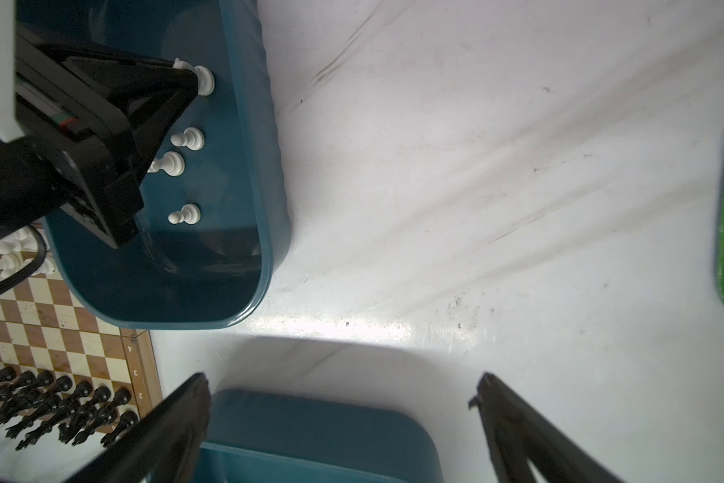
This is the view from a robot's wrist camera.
Operator: whats the distance to the square wooden chessboard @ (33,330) from the gripper fingers
Round it.
Robot: Distance is 38 cm.
